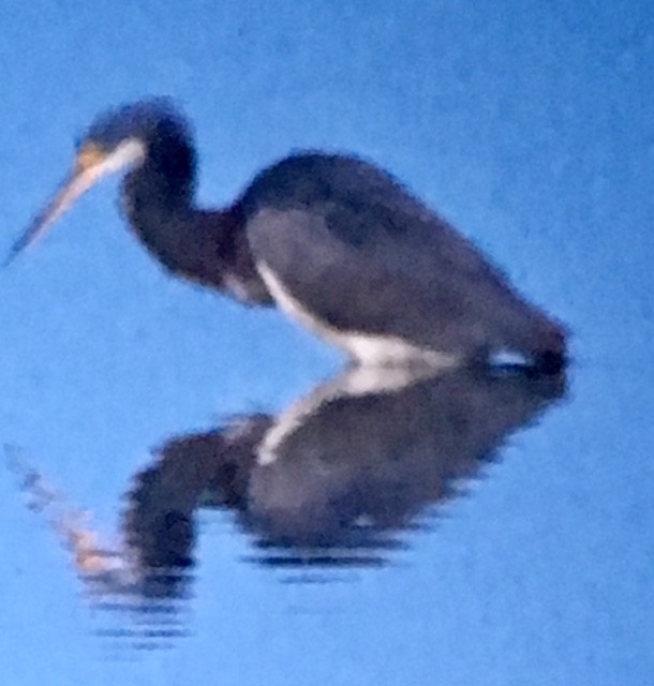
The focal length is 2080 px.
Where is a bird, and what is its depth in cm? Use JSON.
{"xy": [311, 248], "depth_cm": 161.1}
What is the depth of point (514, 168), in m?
1.589
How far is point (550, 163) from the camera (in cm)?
159.1
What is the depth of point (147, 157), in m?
1.633
